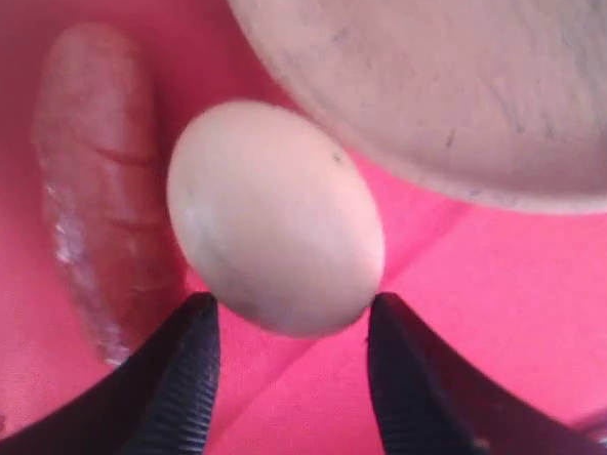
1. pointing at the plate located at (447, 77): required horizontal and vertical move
right 0.034 meters / up 0.057 meters
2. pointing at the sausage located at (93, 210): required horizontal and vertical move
left 0.048 meters / up 0.027 meters
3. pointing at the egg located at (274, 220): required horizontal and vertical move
left 0.005 meters / up 0.033 meters
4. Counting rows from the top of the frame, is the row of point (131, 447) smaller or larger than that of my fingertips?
larger
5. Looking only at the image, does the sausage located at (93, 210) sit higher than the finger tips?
yes
